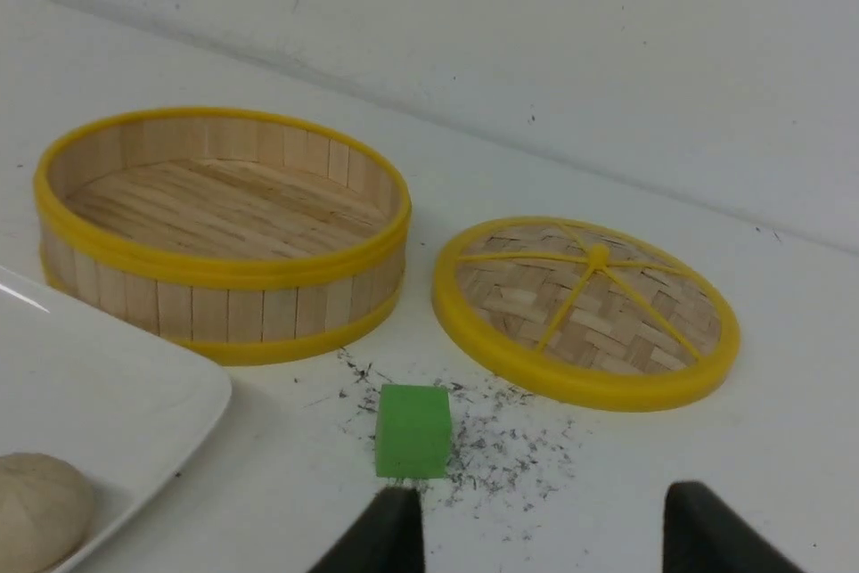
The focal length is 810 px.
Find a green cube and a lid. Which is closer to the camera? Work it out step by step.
Green cube: at (415, 424), depth ≈ 40.0 cm
Lid: at (574, 308), depth ≈ 52.9 cm
Depths: 40.0 < 52.9
Closer to the camera: green cube
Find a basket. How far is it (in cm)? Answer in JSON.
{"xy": [225, 212], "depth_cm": 53.8}
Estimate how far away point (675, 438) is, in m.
0.484
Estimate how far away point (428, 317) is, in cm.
54.0
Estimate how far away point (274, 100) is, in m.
0.795
